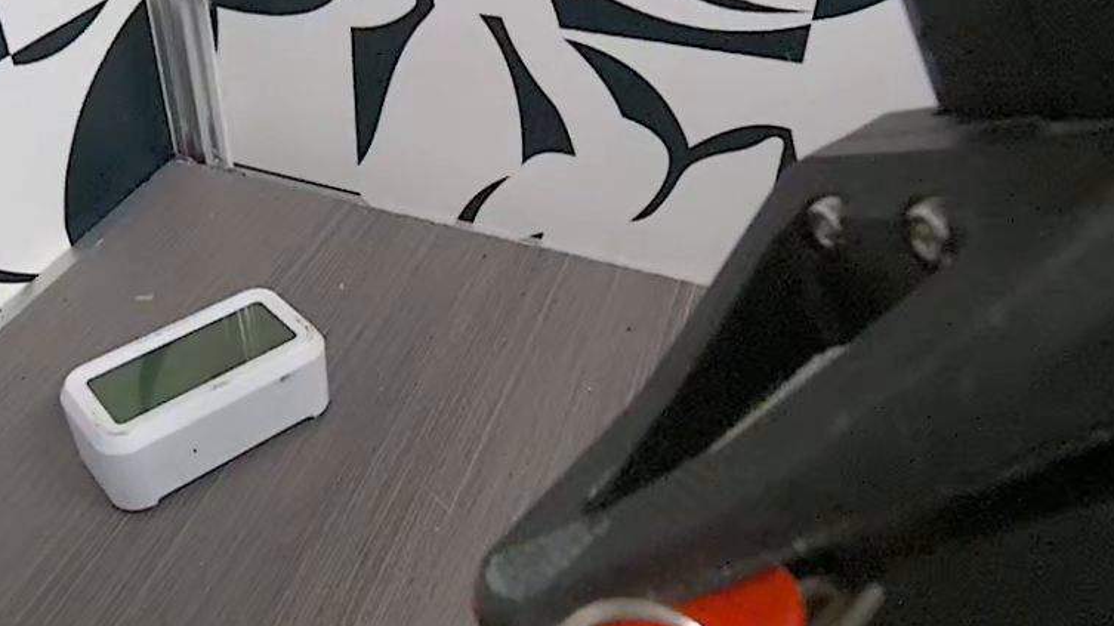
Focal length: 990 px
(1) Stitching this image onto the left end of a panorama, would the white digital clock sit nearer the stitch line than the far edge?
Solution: No
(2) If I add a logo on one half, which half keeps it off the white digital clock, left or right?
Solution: Right
